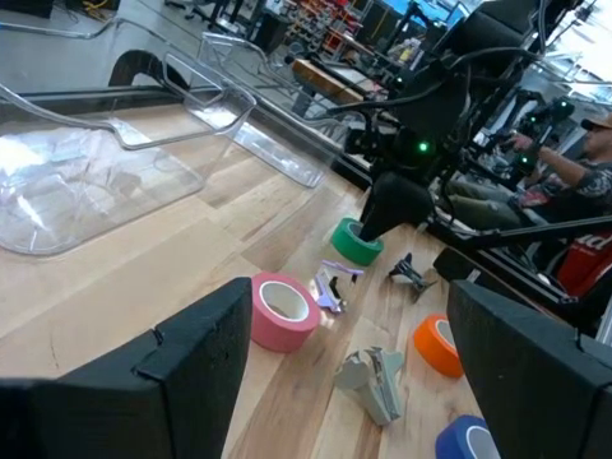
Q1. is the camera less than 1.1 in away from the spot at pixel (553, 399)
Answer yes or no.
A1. No.

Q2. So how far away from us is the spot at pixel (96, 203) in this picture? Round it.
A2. About 14 in.

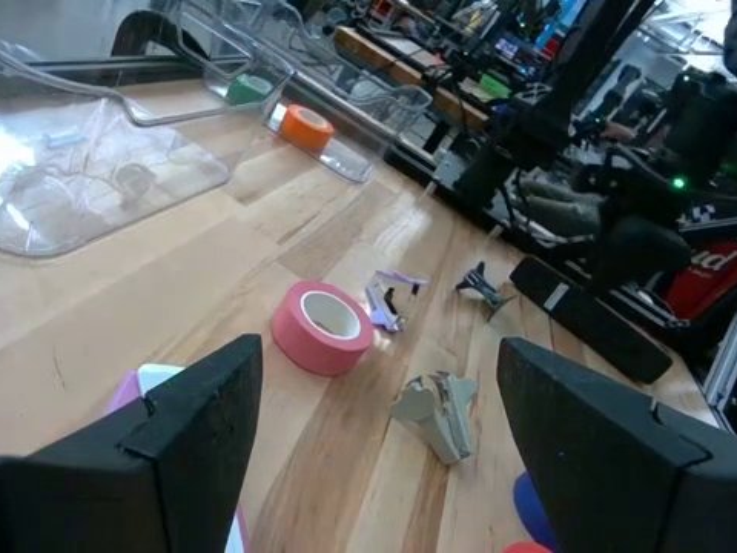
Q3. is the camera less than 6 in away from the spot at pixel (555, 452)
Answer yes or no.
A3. Yes.

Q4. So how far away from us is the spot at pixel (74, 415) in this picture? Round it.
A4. About 8 in.

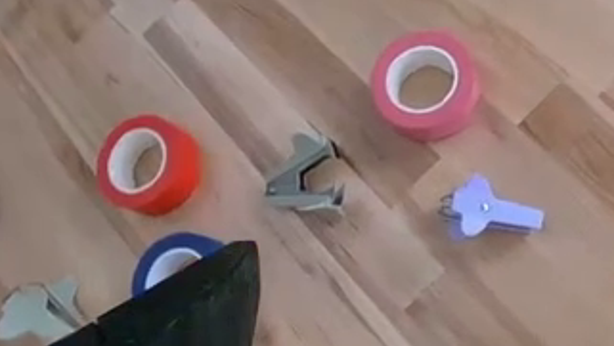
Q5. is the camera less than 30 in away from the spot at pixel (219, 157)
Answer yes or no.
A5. Yes.

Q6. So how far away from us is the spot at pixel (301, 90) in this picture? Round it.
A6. About 16 in.

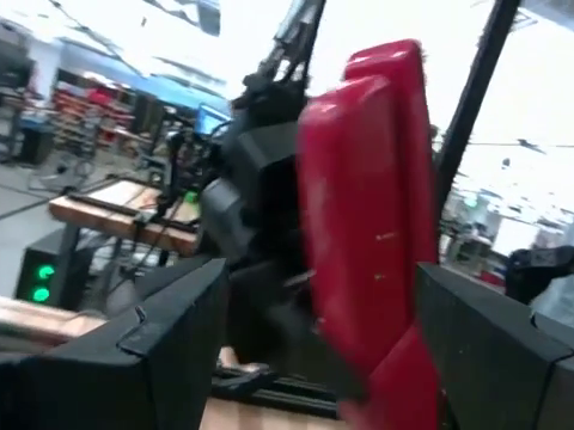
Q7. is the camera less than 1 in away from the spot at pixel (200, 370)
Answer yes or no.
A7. No.

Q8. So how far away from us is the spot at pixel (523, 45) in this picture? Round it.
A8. About 157 in.

